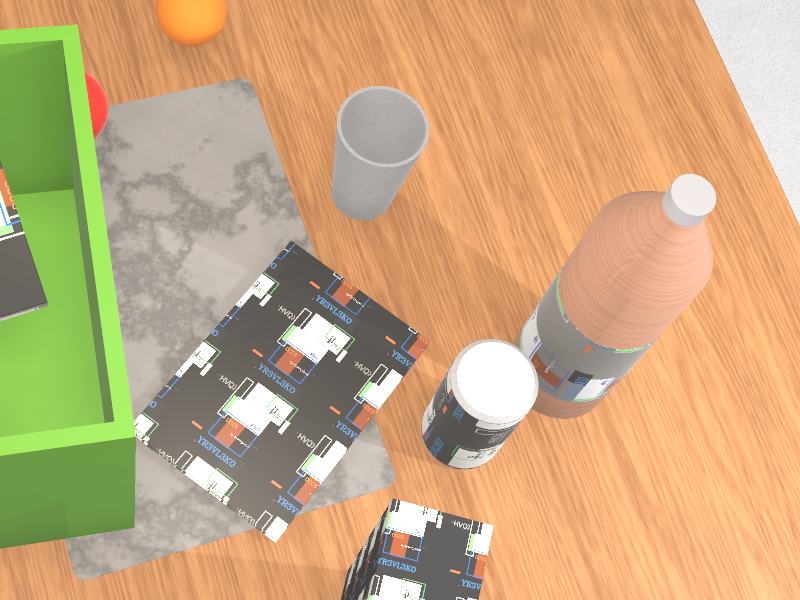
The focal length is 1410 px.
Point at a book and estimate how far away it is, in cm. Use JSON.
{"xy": [280, 390], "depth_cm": 111.1}
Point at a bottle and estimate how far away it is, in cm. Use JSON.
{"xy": [618, 293], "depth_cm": 94.5}
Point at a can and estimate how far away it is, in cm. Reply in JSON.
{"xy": [479, 403], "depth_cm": 101.4}
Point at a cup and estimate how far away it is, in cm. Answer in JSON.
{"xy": [378, 139], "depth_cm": 117.4}
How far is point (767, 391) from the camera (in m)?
1.198
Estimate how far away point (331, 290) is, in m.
1.153
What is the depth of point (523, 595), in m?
1.089
